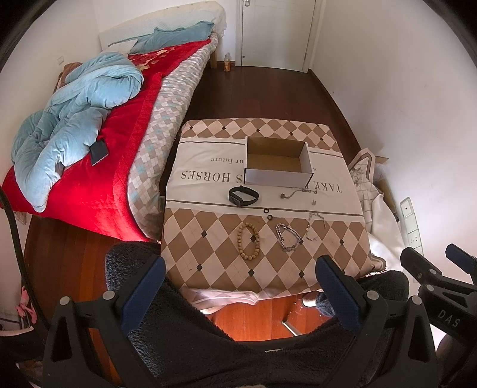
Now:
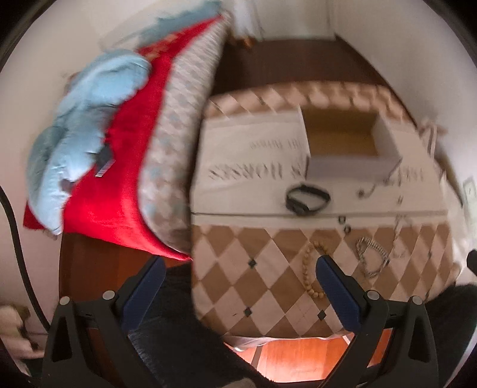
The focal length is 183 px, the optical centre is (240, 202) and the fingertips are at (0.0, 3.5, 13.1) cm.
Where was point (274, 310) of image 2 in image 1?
[218, 267]
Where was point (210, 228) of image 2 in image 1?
[177, 210]
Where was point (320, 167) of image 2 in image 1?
[253, 176]
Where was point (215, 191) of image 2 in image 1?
[183, 186]
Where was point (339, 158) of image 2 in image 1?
[265, 170]
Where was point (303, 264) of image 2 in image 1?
[237, 236]
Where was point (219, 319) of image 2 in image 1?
[179, 273]
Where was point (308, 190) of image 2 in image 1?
[244, 190]
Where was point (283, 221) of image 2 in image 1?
[227, 208]
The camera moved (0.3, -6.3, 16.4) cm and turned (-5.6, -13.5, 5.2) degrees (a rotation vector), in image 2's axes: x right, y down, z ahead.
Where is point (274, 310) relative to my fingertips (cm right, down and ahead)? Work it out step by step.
Match in image 1: (218, 267)
Lens distortion: too large to triangulate
Estimated depth ≈ 25.0 cm
Right of the camera ≈ 5.5 cm
Down from the camera ≈ 17.1 cm
From the fingertips = (right, down, depth) − fingertips = (5.5, 17.1, 25.0) − (0.0, 3.5, 13.1) = (5.5, 13.6, 11.9) cm
Is that point where the fingertips would close? no
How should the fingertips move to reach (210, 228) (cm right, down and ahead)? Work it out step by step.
Match in image 1: (177, 210)
Lens distortion: small
Corrected for the turn = (177, 210) rotated by (5.6, 13.5, -5.2) degrees = (223, 196)
Shift in y = 196 − 228 = -32 px
Pixels from centre = 196 − 202 = -6 px
Depth = (focal length × move down − pixels from centre × move ahead) / shift = (183 × (-6.3) − (-6) × 16.4) / (-32) = (-1152.9 − (-98.4)) / (-32) = -1054.5 / (-32) = 33.0 cm
Right of the camera = (x − centre x) × depth / focal length = (210 − 240) × 33.0 / 183 = -5.4 cm
Down from the camera = (y − centre y) × depth / focal length = (228 − 202) × 33.0 / 183 = 4.7 cm
From the fingertips = (right, down, depth) − fingertips = (-5.4, 4.7, 33.0) − (0.0, 3.5, 13.1) = (-5.4, 1.2, 19.9) cm
Is that point where the fingertips would close? no
